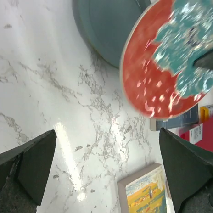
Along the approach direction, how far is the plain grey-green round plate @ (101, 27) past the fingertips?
287 mm
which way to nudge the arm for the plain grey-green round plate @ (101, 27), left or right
left
